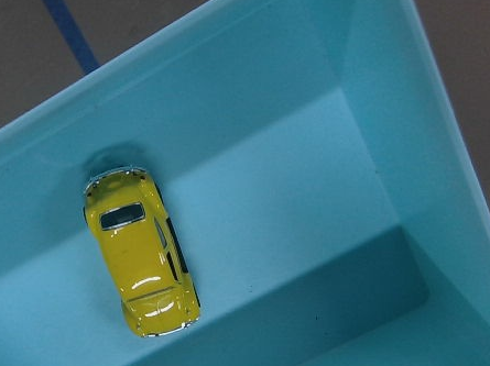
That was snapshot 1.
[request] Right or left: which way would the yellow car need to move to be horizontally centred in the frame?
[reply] Right
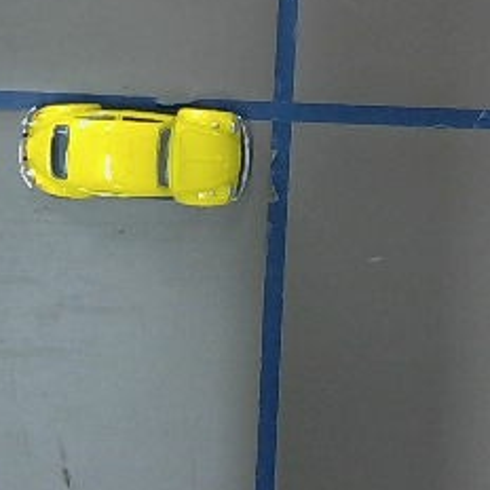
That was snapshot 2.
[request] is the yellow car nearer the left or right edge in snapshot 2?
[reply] Left
